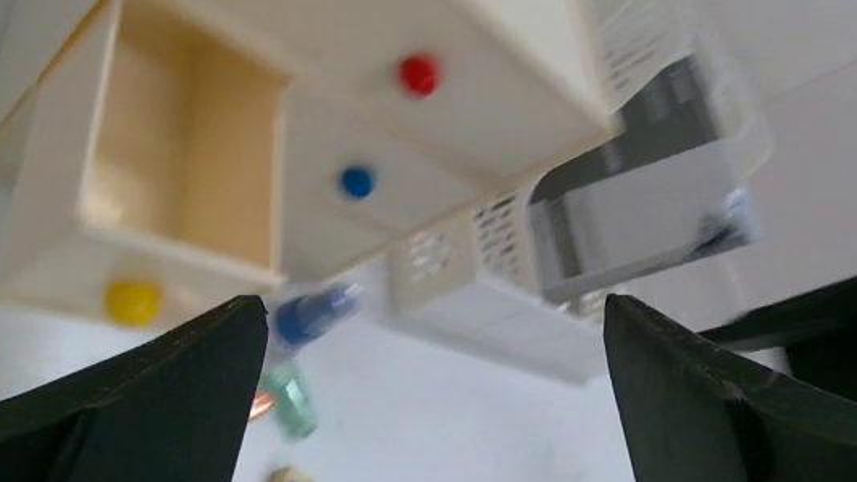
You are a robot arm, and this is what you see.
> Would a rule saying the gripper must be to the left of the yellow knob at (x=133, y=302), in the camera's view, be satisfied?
No.
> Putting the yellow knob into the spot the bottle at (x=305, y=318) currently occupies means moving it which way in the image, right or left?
Right.
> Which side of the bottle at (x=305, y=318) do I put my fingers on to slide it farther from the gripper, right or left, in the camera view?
Right.
